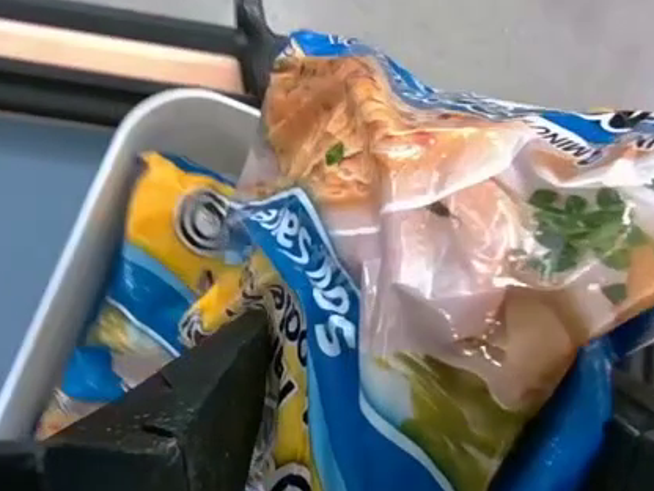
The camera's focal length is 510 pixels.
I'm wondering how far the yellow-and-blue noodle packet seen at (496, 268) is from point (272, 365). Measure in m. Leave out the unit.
0.047
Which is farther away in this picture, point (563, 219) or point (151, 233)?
point (151, 233)
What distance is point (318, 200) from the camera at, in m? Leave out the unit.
0.093
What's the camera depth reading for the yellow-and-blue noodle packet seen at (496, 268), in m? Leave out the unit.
0.070
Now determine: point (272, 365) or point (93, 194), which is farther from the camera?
point (93, 194)
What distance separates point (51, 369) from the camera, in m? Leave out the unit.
0.158
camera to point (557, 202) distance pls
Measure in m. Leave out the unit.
0.073
